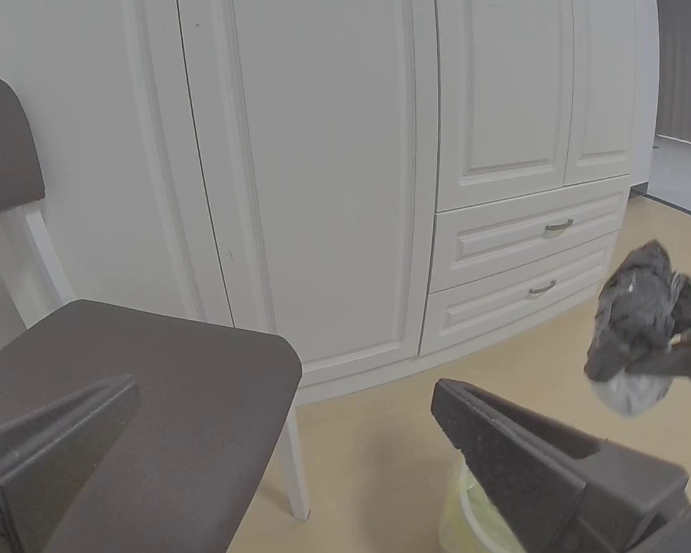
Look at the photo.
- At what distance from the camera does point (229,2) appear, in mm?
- 318 millimetres.
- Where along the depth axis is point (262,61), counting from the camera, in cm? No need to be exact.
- 38 centimetres.
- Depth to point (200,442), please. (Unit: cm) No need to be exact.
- 23 centimetres.
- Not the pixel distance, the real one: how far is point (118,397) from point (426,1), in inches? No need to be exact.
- 24 inches.
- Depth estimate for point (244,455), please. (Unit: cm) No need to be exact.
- 23 centimetres.
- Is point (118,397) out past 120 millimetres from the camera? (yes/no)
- No.
